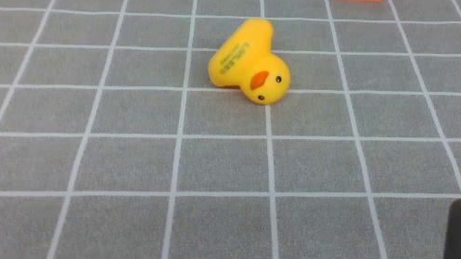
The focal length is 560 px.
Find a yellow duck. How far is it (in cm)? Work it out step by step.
Location: (245, 63)
Opposite edges: (227, 39), (283, 95)
Span in pixels = √((283 - 227)² + (95 - 39)²) = 79 px
Real span ≈ 4.5 cm
Depth = focal length · real span / span in pixels = 560 · 4.5 / 79 = 31.9 cm
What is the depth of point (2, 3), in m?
0.397
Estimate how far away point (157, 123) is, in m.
0.315
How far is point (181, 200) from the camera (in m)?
0.275
